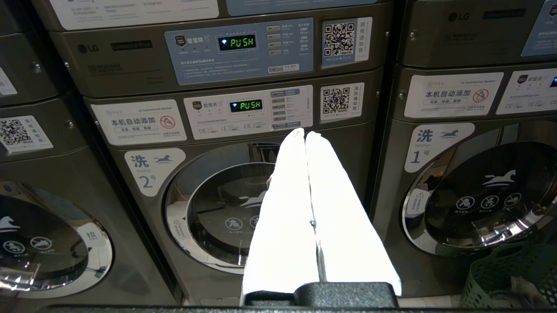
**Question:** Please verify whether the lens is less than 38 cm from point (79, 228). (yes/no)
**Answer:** No.

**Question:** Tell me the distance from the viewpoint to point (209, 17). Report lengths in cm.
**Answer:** Roughly 51.8 cm from the viewpoint.

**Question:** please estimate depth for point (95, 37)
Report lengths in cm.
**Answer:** 52.5 cm.

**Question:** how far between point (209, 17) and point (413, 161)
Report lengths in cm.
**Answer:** 60.2 cm or so.

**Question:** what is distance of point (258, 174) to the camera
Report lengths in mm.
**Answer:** 779 mm.

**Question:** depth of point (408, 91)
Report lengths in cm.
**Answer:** 65.7 cm or so.

